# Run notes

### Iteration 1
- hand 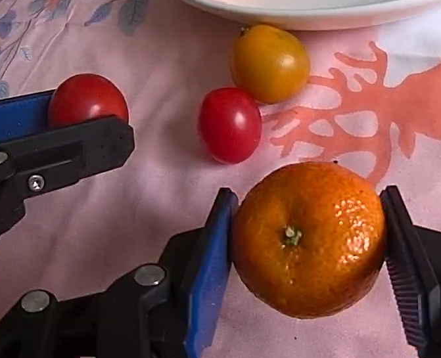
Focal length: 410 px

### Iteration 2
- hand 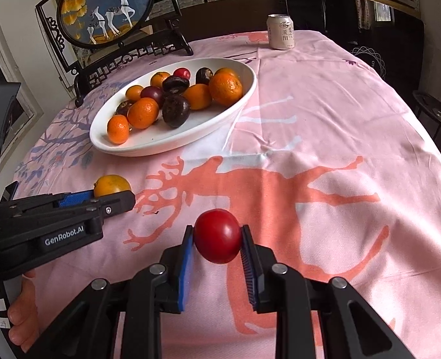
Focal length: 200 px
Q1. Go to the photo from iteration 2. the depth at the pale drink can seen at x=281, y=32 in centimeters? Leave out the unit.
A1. 35.6

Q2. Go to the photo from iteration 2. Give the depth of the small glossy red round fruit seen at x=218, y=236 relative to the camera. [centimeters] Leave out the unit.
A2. 10.5


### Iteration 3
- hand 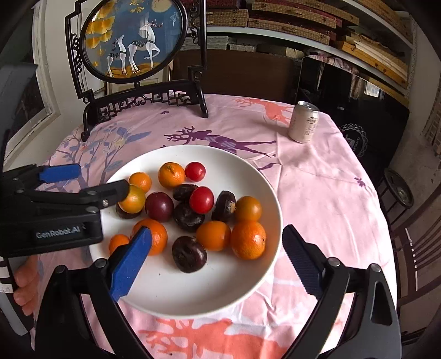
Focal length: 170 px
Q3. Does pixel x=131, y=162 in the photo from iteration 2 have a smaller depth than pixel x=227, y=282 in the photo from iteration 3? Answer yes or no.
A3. no

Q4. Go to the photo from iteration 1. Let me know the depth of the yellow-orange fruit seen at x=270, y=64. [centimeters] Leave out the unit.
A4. 16.8

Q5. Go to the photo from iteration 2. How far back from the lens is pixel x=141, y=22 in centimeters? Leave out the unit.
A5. 42.1

